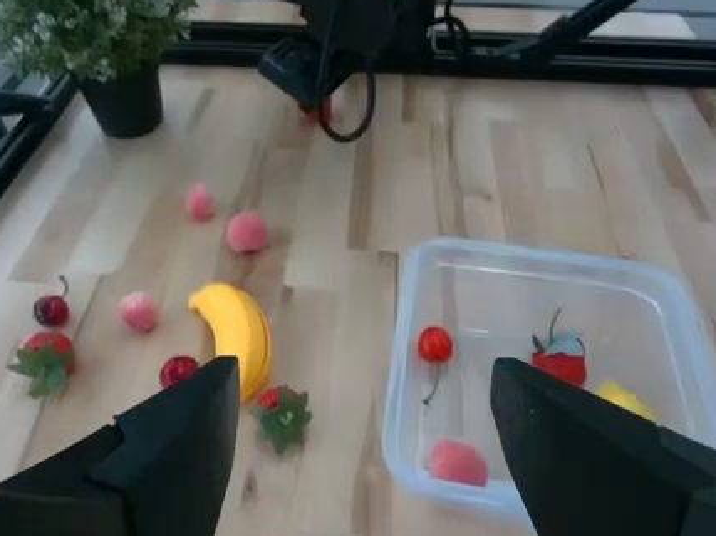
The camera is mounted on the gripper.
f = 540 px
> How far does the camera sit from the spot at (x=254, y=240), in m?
0.42 m
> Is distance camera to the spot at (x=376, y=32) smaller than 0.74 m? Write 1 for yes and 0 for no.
1
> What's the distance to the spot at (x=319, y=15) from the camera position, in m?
0.37 m
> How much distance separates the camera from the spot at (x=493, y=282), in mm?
425 mm
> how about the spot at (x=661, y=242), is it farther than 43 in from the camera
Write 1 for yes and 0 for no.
0
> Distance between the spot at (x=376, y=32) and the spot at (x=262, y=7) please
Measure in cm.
42 cm
